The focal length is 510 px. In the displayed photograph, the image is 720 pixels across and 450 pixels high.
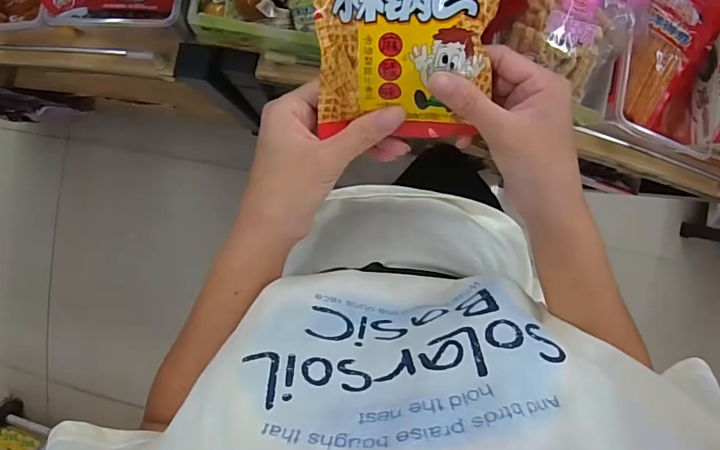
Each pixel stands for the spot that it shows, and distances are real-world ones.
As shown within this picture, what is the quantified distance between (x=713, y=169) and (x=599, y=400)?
57.7cm

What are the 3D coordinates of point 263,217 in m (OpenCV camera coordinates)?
(-0.062, -0.005, 0.321)

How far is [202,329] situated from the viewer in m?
0.356

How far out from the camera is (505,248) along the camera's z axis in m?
0.471

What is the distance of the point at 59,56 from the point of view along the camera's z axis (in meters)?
0.550

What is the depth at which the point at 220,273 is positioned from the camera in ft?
1.129

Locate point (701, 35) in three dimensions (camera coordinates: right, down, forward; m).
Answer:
(0.388, -0.215, 0.443)

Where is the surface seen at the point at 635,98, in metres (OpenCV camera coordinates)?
(0.332, -0.153, 0.528)

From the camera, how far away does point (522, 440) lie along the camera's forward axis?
20.6 centimetres

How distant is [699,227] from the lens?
1.504 meters

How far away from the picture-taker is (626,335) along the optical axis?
14.05 inches

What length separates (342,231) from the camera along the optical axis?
1.460ft

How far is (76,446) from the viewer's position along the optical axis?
28.1cm
